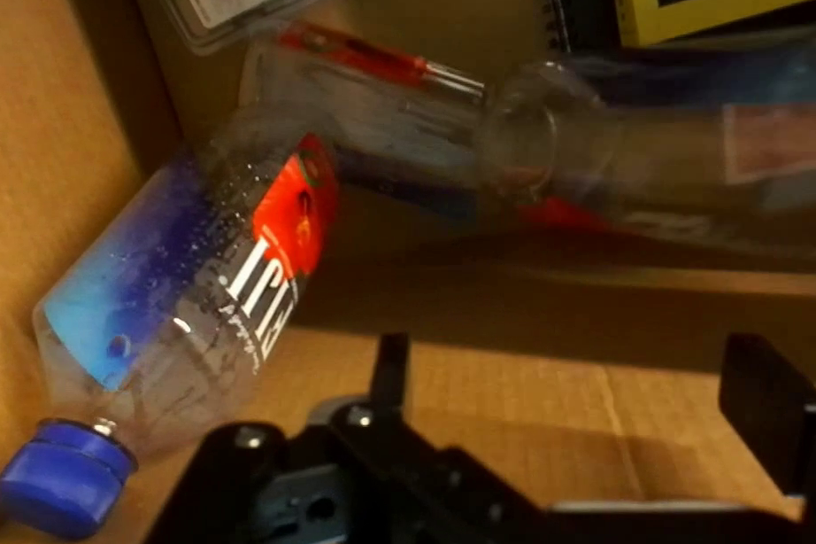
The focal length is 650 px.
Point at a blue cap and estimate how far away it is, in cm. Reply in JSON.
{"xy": [60, 483], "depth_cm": 17.6}
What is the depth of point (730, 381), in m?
0.16
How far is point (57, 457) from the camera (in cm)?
17.9
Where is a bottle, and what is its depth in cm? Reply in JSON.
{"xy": [162, 316], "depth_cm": 20.0}
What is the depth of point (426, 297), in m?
0.31
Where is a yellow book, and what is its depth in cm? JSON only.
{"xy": [665, 9], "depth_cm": 28.8}
